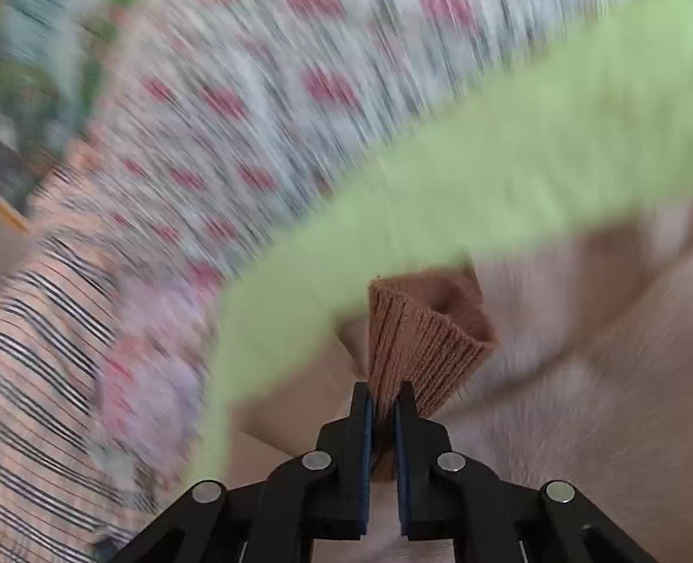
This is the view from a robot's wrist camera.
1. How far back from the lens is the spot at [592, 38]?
18.9 centimeters.
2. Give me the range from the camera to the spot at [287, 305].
42.6 centimeters.
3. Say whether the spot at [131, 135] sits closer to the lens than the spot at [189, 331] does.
Yes.
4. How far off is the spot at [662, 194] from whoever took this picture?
14.0 centimeters.
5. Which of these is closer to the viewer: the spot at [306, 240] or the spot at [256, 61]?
The spot at [256, 61].
